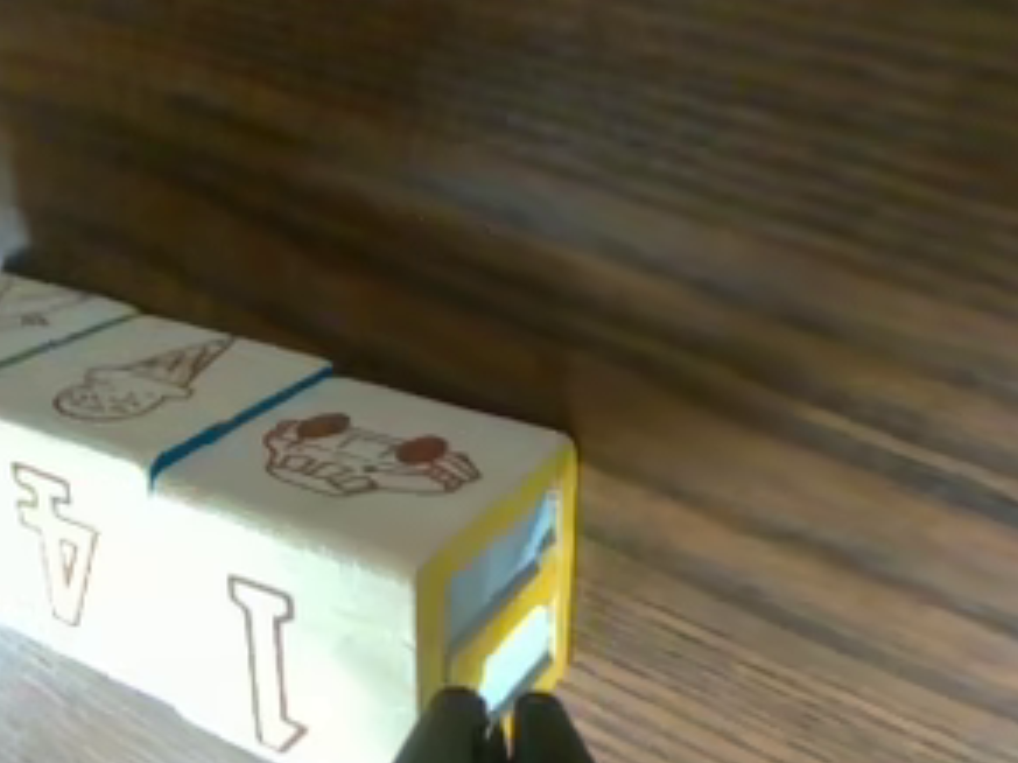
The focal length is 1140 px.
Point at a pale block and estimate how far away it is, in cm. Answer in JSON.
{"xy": [365, 561], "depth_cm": 9.7}
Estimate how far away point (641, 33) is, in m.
0.102
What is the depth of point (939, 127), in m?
0.092
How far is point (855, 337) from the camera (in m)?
0.100
